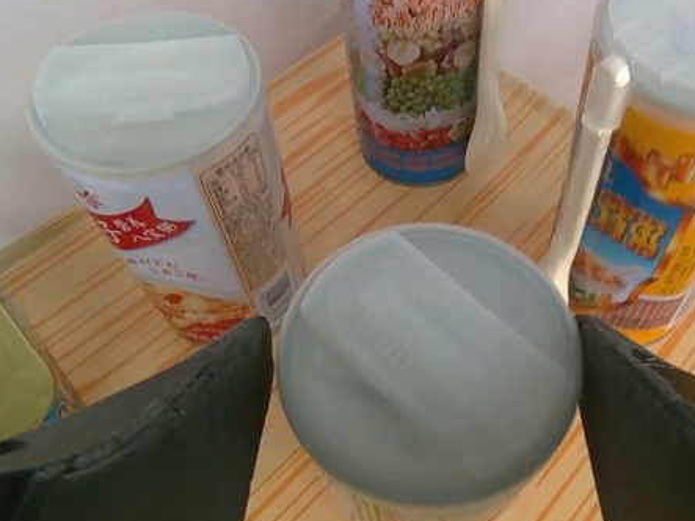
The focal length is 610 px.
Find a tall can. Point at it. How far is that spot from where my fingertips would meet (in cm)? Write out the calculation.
Where the fingertips would meet: at (420, 333), depth: about 14.9 cm
Tall can: at (151, 115), depth: about 16.9 cm
Ahead = object depth - fingertip depth = 16.9 - 14.9 = 2.0 cm
Right of the fingertips: about -7.5 cm
Down from the fingertips: about -5.8 cm
Straight-line distance = sqrt(ahead^2 + right^2 + down^2) = sqrt(2.0^2 + (-7.5)^2 + (-5.8)^2) = 9.7 cm
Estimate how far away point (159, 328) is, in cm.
26.2
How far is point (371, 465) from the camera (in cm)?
12.0
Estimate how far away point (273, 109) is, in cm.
32.8
